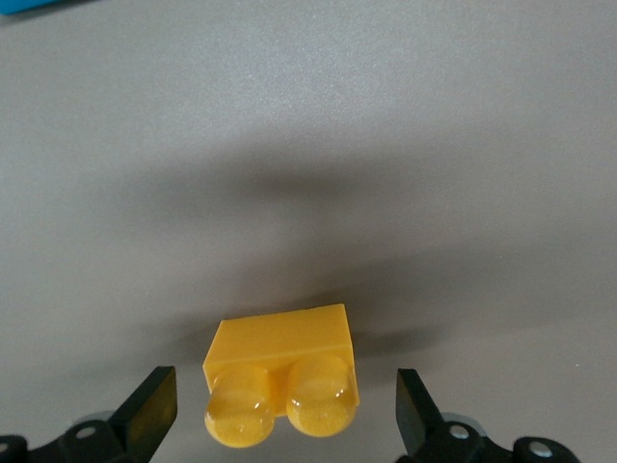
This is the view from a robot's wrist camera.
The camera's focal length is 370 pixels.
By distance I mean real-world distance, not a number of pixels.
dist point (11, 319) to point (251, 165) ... 0.143 m
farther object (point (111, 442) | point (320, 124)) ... point (320, 124)
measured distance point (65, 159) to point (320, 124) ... 0.113 m
